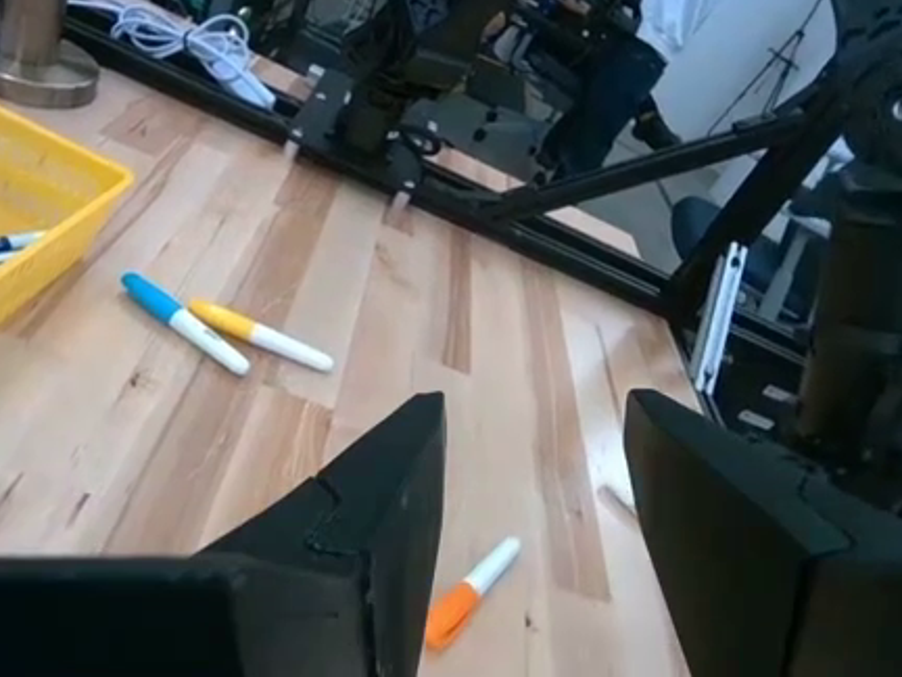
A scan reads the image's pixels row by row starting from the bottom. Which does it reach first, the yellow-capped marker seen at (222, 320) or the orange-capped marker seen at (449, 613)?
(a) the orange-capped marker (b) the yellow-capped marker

(a)

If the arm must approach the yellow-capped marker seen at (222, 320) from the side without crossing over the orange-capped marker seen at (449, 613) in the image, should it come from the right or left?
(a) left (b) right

(a)

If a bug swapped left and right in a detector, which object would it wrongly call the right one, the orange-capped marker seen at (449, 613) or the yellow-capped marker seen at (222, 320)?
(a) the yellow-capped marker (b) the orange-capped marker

(a)

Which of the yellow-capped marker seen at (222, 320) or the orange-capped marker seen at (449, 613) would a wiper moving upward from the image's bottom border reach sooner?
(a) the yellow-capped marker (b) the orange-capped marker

(b)

